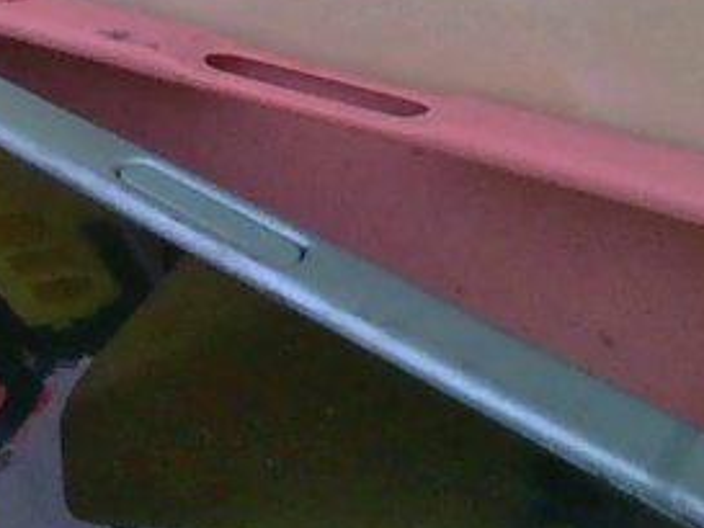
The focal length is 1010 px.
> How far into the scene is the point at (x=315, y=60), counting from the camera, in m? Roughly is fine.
0.10 m
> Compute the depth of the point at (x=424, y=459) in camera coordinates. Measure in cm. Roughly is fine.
7 cm
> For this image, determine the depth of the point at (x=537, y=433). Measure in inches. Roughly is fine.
3 in
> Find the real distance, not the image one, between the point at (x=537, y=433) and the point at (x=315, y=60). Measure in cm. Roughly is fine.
5 cm
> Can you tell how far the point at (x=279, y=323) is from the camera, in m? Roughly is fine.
0.07 m
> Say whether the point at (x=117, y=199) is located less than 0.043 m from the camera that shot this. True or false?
False
